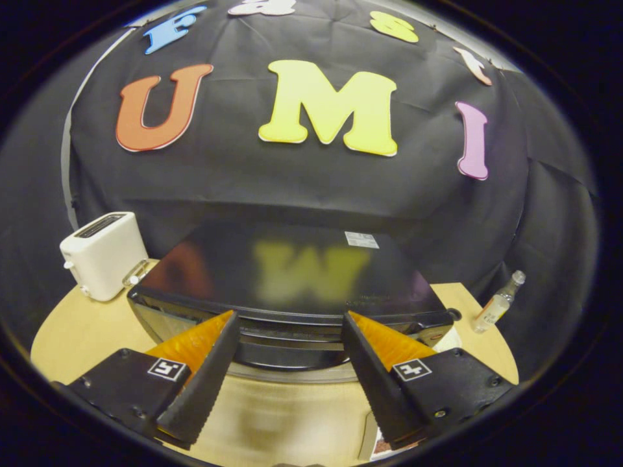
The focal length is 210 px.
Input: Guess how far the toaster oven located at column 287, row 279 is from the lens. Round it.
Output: Around 20 cm.
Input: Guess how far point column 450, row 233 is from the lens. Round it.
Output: Around 60 cm.
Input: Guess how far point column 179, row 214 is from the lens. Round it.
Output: Around 49 cm.
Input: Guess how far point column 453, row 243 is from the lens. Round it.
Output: Around 61 cm.
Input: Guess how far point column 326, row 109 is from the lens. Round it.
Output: Around 44 cm.
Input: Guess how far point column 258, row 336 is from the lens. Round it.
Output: Around 15 cm.
